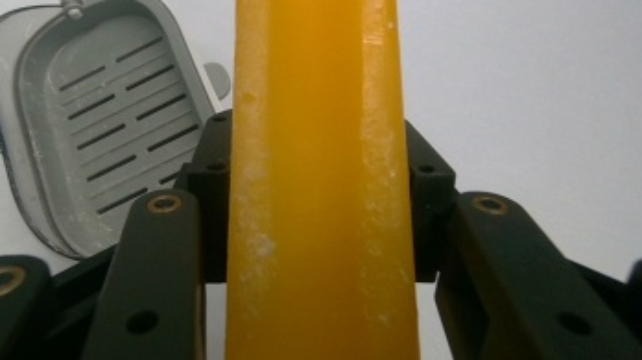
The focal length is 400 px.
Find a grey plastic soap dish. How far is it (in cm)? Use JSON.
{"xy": [104, 95], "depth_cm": 18.9}
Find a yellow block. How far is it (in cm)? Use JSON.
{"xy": [320, 276], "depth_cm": 7.0}
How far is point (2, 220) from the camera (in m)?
0.195
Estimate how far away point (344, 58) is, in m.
0.078
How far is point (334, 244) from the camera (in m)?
0.071
